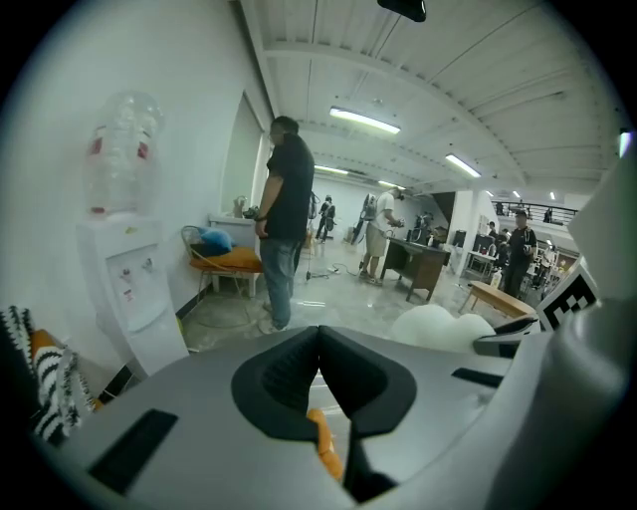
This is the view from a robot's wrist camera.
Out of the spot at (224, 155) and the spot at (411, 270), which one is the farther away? The spot at (411, 270)
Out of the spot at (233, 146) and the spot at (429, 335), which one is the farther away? The spot at (233, 146)
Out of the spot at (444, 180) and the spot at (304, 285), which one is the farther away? The spot at (444, 180)
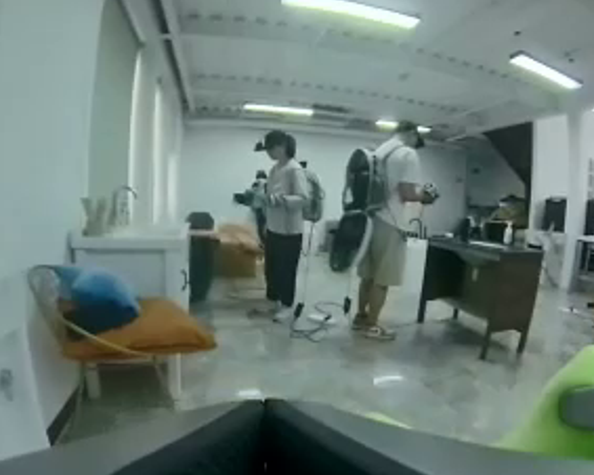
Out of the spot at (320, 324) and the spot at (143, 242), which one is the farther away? The spot at (320, 324)
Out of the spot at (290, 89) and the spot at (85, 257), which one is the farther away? The spot at (290, 89)
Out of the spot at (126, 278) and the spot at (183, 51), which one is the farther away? The spot at (183, 51)
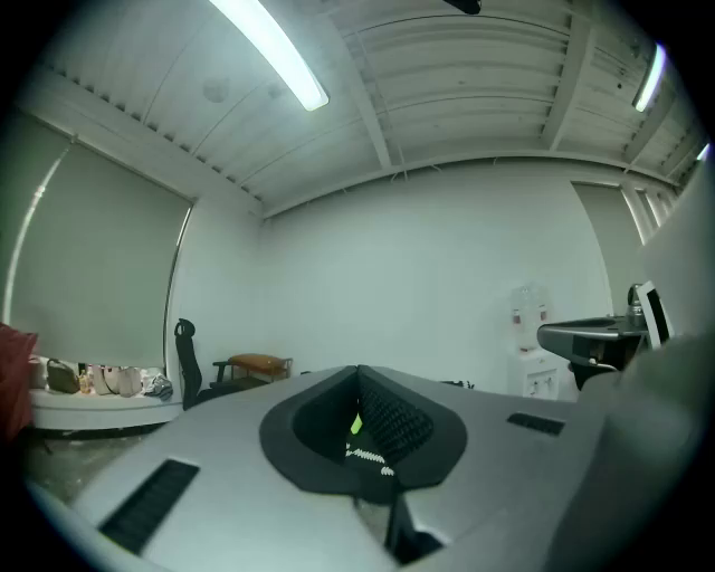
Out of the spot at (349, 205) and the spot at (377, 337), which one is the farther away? The spot at (349, 205)
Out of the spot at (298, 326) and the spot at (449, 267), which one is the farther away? The spot at (298, 326)
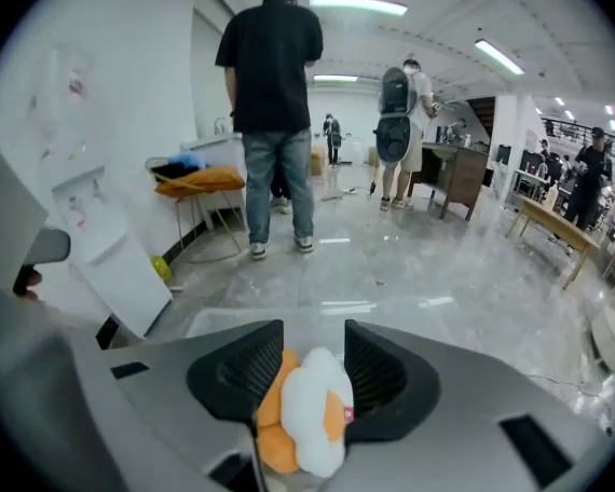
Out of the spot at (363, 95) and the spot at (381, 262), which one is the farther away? The spot at (363, 95)
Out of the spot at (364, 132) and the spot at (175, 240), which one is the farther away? The spot at (364, 132)
